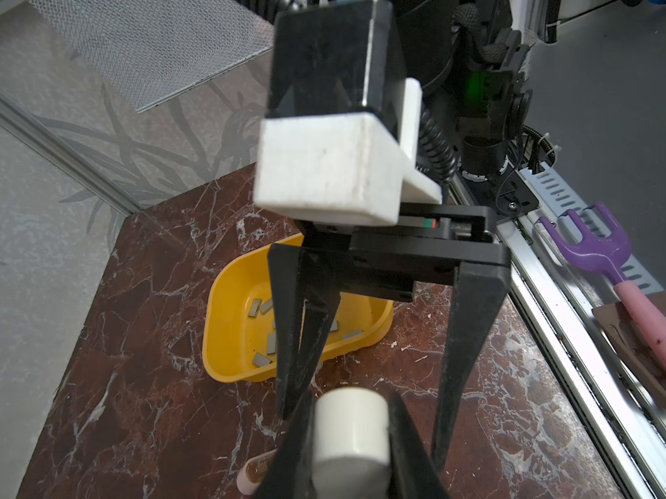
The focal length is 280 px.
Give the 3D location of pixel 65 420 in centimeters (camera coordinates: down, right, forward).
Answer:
(24.5, -40.5, 46.3)

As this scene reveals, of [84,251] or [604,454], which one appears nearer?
[604,454]

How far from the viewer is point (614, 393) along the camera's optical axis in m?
0.244

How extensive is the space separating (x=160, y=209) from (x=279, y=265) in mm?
682

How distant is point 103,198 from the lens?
719mm

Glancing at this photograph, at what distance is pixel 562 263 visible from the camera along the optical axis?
31.5 cm

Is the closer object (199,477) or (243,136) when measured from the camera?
(199,477)

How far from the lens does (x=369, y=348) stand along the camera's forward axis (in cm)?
34.9

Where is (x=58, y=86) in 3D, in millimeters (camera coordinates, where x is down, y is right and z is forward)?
(-288, -516, 571)

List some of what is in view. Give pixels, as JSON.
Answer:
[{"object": "staples", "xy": [261, 359]}]

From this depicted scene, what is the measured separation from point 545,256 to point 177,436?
1.697 feet

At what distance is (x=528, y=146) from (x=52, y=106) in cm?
88.2

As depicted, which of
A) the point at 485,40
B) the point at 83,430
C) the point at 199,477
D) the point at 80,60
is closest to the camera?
the point at 485,40

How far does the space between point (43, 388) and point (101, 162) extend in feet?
1.454

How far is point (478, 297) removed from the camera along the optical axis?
4.25 inches

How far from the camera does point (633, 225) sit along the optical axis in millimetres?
306

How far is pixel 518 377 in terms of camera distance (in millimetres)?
277

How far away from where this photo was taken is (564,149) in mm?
393
